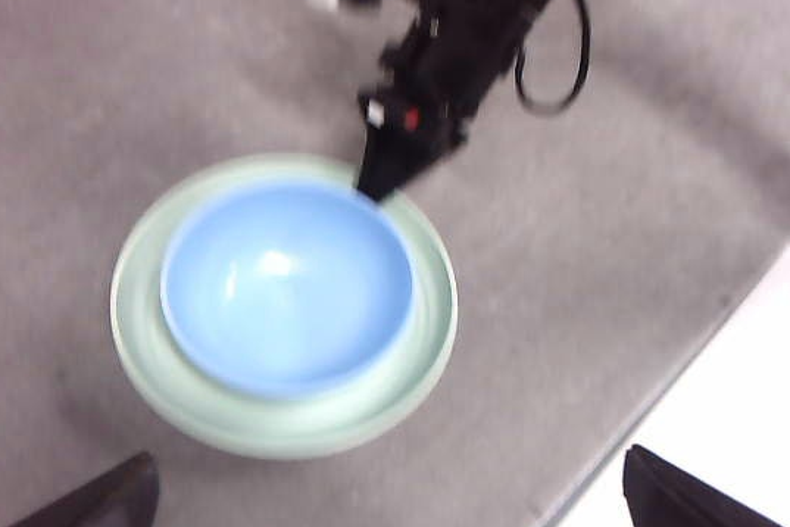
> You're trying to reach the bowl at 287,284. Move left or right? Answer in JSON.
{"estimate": "left"}
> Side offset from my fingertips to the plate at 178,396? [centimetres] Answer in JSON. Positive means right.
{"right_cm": -12.0}
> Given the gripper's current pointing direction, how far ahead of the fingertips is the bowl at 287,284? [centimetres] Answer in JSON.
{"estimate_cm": 29.9}
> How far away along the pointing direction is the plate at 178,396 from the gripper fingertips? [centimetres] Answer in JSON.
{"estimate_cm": 22.5}
